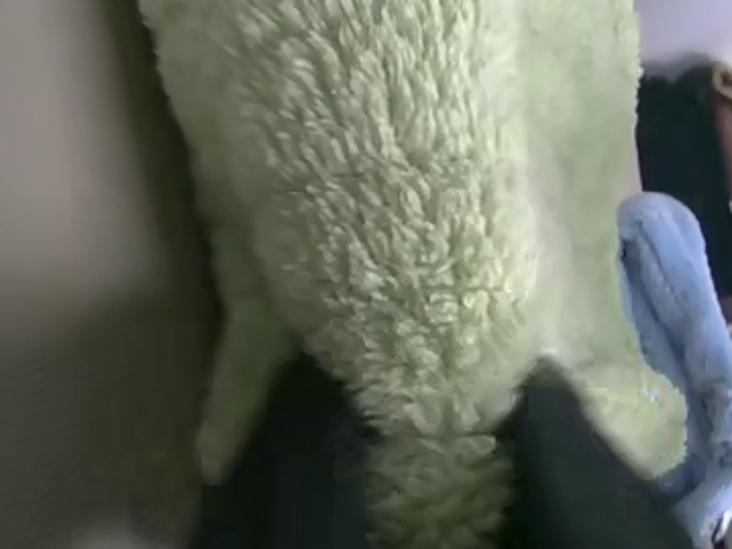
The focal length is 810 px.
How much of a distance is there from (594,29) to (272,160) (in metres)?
0.081

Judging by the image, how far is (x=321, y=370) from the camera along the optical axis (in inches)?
2.81

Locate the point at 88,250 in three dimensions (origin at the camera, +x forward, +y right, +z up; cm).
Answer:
(8.3, -2.9, 0.3)

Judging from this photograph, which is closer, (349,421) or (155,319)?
(349,421)

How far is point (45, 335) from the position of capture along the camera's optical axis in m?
0.078

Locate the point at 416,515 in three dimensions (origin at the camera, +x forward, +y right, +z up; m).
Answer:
(0.069, 0.004, -0.021)

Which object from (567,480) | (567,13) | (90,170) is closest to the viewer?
(567,480)

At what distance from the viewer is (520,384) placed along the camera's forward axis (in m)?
0.070

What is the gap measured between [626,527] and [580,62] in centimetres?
8.8

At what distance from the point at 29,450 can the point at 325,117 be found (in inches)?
1.66

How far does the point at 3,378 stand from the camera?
7.4 cm

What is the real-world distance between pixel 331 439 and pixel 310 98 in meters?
0.030

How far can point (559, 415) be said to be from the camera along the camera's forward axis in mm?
68

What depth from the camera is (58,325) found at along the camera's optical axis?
0.079 meters

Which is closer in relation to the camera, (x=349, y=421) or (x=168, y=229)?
(x=349, y=421)

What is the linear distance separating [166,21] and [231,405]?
0.137 ft

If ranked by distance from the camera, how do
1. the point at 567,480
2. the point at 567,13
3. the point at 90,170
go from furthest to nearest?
1. the point at 567,13
2. the point at 90,170
3. the point at 567,480

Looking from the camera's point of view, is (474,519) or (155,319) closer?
(474,519)

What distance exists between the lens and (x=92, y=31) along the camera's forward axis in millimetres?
86

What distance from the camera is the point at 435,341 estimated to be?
2.69 inches

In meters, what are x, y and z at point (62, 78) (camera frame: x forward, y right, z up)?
(0.083, -0.032, 0.020)

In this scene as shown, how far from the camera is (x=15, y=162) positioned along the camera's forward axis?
79 mm
